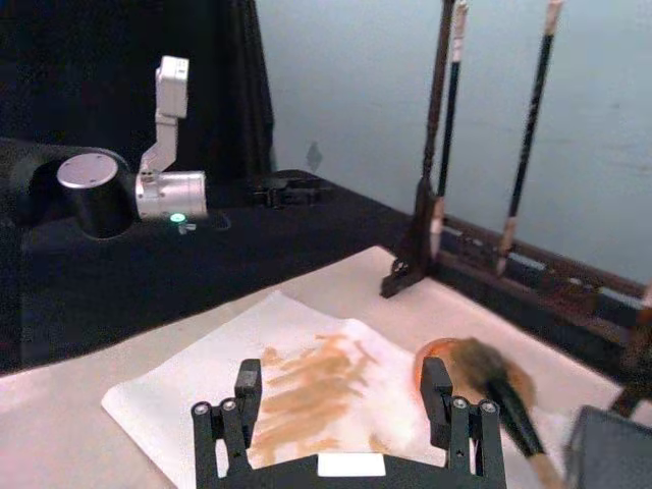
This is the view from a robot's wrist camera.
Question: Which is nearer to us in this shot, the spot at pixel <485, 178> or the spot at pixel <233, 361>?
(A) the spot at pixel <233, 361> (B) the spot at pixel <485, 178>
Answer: A

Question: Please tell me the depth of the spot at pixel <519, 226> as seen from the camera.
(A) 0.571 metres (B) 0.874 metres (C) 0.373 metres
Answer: A

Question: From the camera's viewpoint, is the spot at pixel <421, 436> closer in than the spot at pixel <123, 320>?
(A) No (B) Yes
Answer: B

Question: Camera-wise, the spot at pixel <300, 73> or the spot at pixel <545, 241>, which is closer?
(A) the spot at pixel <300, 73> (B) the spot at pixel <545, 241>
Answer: B

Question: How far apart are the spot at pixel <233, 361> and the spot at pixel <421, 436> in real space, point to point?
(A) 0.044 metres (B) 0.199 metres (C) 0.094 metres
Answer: B

